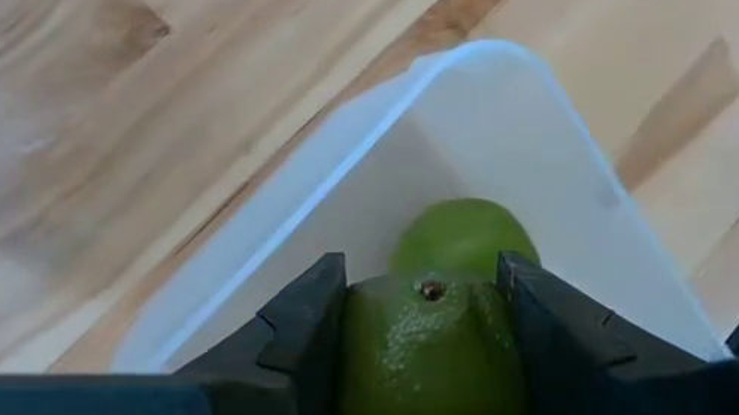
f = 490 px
Operator: From pixel (665, 256), how far is the green fruit seen at (429, 356)? Reply in plain English.
Robot: Pixel (665, 256) and the green fruit seen at (429, 356) are 18.9 cm apart.
Operator: The green fruit seen at (429, 356) is how far from the camera? Reply in plain English.
Robot: The green fruit seen at (429, 356) lies at roughly 8.1 cm from the camera.
Operator: Where along the depth axis is pixel (475, 305), counting from the camera? Reply in plain English.
Robot: The camera is separated from pixel (475, 305) by 8.7 cm.
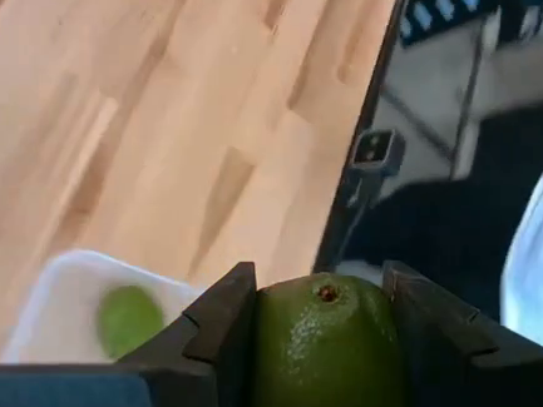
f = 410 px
Operator: From the green lime-like fruit seen at (316, 348), how far is pixel (80, 98)? Reply in plain English.
Robot: The green lime-like fruit seen at (316, 348) and pixel (80, 98) are 27.5 cm apart.
Operator: Pixel (10, 206) is how far from the camera? Reply in plain English.
Robot: Pixel (10, 206) lies at roughly 26.2 cm from the camera.
Operator: Where along the depth axis is the green lime-like fruit seen at (316, 348), counting from the camera? Reply in plain English.
Robot: The camera is separated from the green lime-like fruit seen at (316, 348) by 7.9 cm.
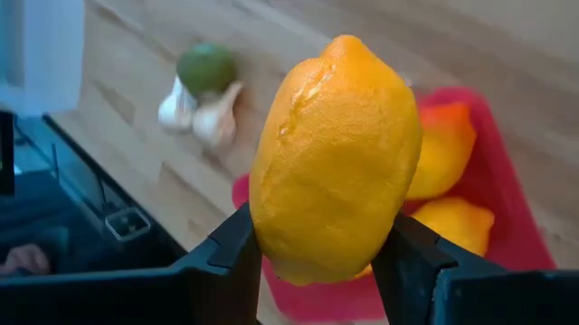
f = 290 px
Operator: From pixel (552, 190), how far is the yellow lemon seen at (333, 158)? Reply in plain English.
Robot: Pixel (552, 190) and the yellow lemon seen at (333, 158) are 19.8 cm apart.
Operator: The yellow lemon seen at (333, 158) is how far from the camera? Reply in plain English.
Robot: The yellow lemon seen at (333, 158) lies at roughly 7.1 cm from the camera.
Operator: Where along the depth axis is pixel (519, 214), counting from the camera? Reply in plain English.
Robot: The camera is separated from pixel (519, 214) by 19.7 cm.
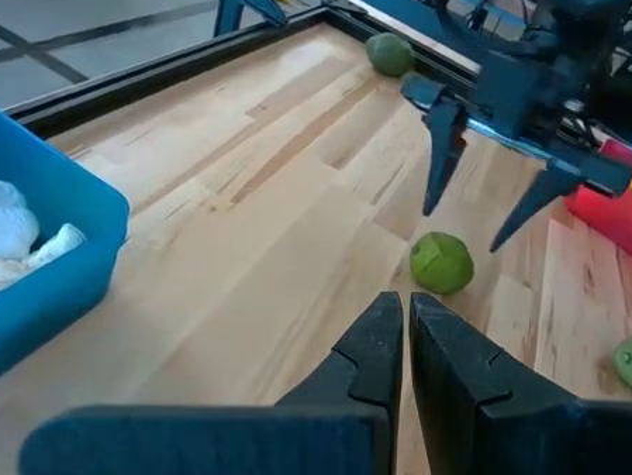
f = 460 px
Operator: From pixel (118, 50), how far is the blue rectangular plastic bin seen at (48, 296)? Reply in plain English.
Robot: Pixel (118, 50) and the blue rectangular plastic bin seen at (48, 296) are 220.8 cm apart.
Operator: Pixel (130, 178) is how far from the camera? Reply in plain English.
Robot: Pixel (130, 178) lies at roughly 35.9 cm from the camera.
Operator: Where along the depth axis is pixel (118, 50), counting from the camera? Reply in plain English.
Robot: The camera is separated from pixel (118, 50) by 212.5 cm.
